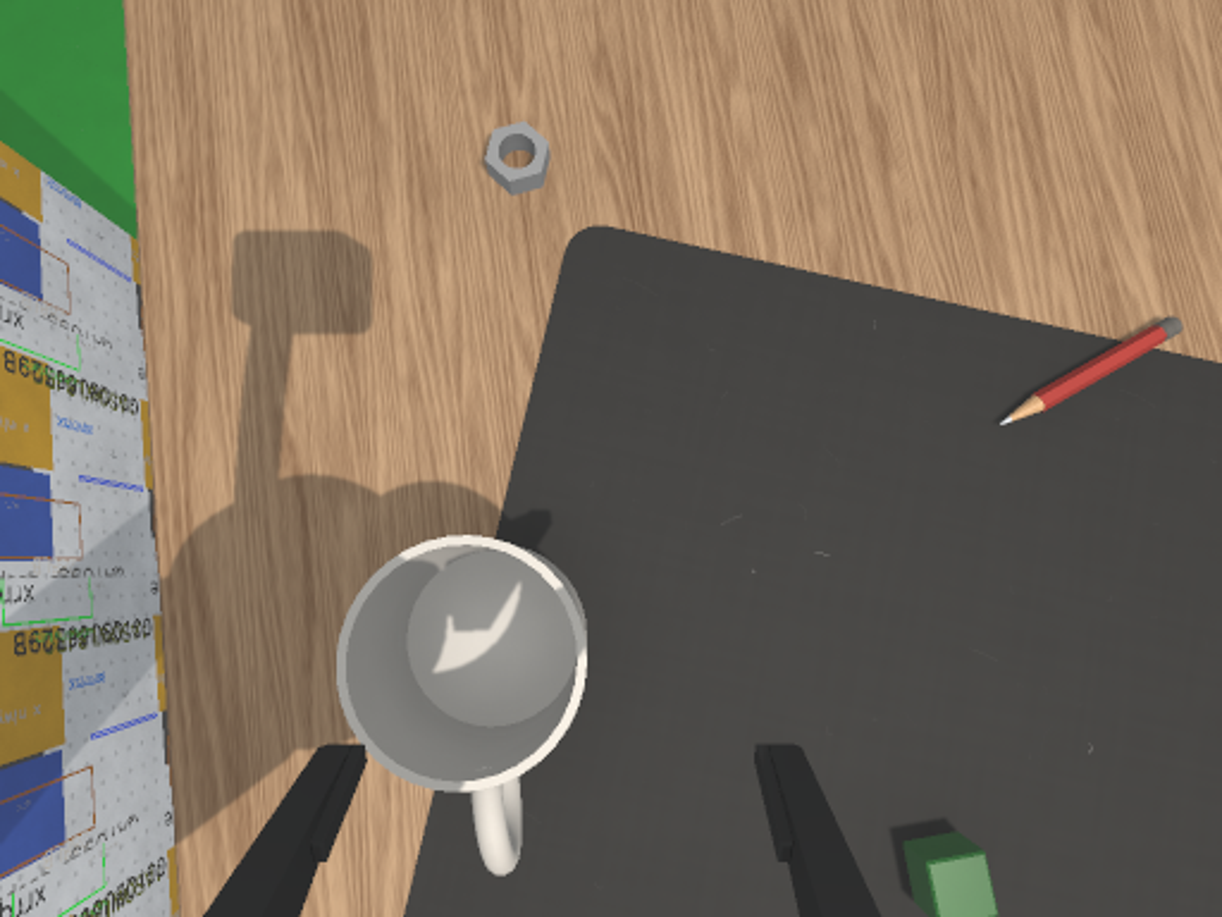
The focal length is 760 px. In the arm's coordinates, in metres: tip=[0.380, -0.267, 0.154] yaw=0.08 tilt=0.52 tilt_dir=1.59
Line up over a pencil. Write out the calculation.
Pencil: at (1099, 368)
Where the gripper would land: (575, 650)
Offset right in the image ~ 0.231 m
Offset up in the image ~ 0.122 m
Image right, in the arm's axes = (cos(yaw), sin(yaw)) = (cos(0.08), sin(0.08)) = (0.997, 0.080)
Image up, in the arm's axes = (-sin(yaw), cos(yaw)) = (-0.080, 0.997)
Move = offset right * image right + offset up * image up = 0.231 * (0.997, 0.080) + 0.122 * (-0.080, 0.997) = (0.221, 0.140) m
Target = tip + move = (0.380, -0.267) + (0.221, 0.140) = (0.601, -0.127) m
Length of the move = sqrt(0.221**2 + 0.140**2) = 0.262 m
Lined up to begin with (within 0.02 m)? 0.262 >= 0.02, so no
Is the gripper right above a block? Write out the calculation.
Block: at (951, 877)
Where the gripper would land: (575, 650)
Offset right in the image ~ 0.145 m
Offset up in the image ~ -0.083 m
Image right, in the arm's axes = (cos(yaw), sin(yaw)) = (cos(0.08), sin(0.08)) = (0.997, 0.080)
Image up, in the arm's axes = (-sin(yaw), cos(yaw)) = (-0.080, 0.997)
Move = offset right * image right + offset up * image up = 0.145 * (0.997, 0.080) + (-0.083) * (-0.080, 0.997) = (0.151, -0.071) m
Target = tip + move = (0.380, -0.267) + (0.151, -0.071) = (0.531, -0.338) m
Length of the move = sqrt(0.151**2 + (-0.071)**2) = 0.167 m
Lined up (within 0.02 m)? 0.167 >= 0.02, so no
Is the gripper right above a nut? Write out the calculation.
Nut: at (509, 144)
Where the gripper would land: (575, 650)
Offset right in the image ~ -0.031 m
Offset up in the image ~ 0.224 m
Image right, in the arm's axes = (cos(yaw), sin(yaw)) = (cos(0.08), sin(0.08)) = (0.997, 0.080)
Image up, in the arm's axes = (-sin(yaw), cos(yaw)) = (-0.080, 0.997)
Move = offset right * image right + offset up * image up = -0.031 * (0.997, 0.080) + 0.224 * (-0.080, 0.997) = (-0.049, 0.221) m
Target = tip + move = (0.380, -0.267) + (-0.049, 0.221) = (0.331, -0.046) m
Length of the move = sqrt((-0.049)**2 + 0.221**2) = 0.226 m
Lined up (within 0.02 m)? 0.226 >= 0.02, so no
